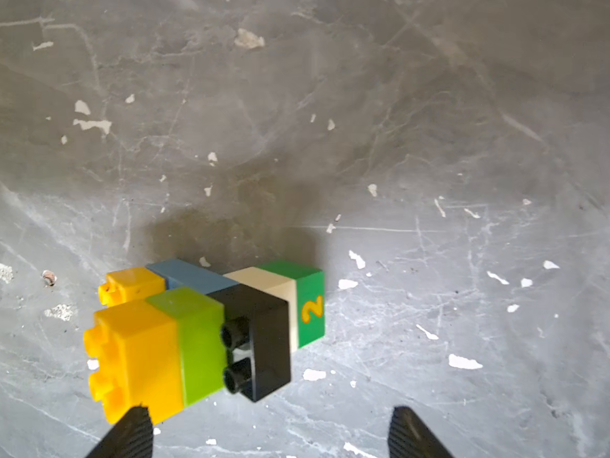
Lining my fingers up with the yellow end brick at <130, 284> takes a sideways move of 6.3 centimeters left.
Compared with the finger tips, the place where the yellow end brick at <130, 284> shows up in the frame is higher.
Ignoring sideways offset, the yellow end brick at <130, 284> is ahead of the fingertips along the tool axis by 7.2 centimeters.
